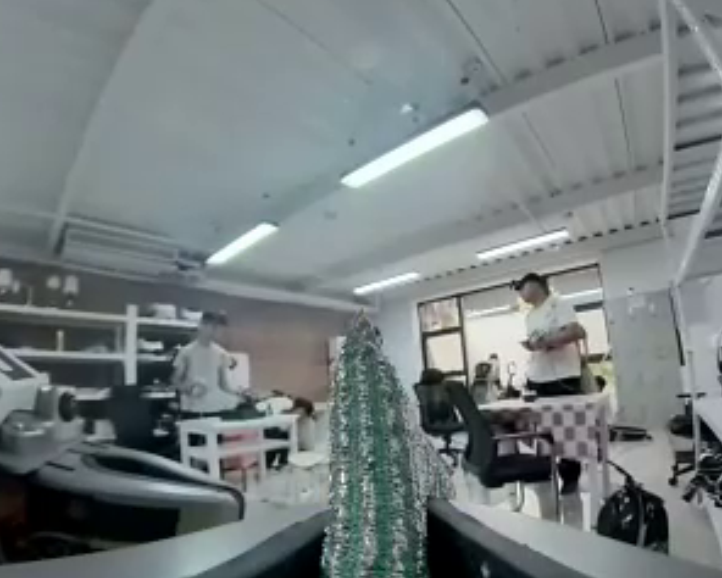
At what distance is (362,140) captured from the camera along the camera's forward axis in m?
2.989

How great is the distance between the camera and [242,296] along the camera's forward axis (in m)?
5.177

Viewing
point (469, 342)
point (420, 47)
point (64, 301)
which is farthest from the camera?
point (469, 342)

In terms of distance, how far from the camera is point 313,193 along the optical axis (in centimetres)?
357.7

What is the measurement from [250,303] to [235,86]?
11.071ft

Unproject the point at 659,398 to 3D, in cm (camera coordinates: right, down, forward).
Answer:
(403.3, 142.6, 393.0)

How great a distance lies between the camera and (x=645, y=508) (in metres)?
1.120

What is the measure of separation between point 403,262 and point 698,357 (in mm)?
4258

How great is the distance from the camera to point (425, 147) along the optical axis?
251.2 centimetres

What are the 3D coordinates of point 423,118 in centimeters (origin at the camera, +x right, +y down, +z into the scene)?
(47.0, -134.6, 275.1)

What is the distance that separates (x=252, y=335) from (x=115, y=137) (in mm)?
3087

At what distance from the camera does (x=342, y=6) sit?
71.68 inches

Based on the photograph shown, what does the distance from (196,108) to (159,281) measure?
106.60 inches

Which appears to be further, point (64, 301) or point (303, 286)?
point (303, 286)

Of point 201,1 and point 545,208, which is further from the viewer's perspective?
point 545,208

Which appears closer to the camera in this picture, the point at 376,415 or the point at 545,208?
the point at 376,415

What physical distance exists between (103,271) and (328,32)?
3.724 meters

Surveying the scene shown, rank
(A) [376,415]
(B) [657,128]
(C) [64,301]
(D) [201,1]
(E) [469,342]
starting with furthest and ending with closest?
(E) [469,342] > (C) [64,301] > (B) [657,128] > (D) [201,1] > (A) [376,415]

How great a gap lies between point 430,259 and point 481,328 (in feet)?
3.834

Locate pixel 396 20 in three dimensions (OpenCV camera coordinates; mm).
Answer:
(180, -1578, 1922)

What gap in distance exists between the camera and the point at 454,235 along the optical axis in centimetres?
464.1

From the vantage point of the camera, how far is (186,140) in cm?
278.9

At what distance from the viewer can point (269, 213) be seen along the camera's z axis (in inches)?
156.41
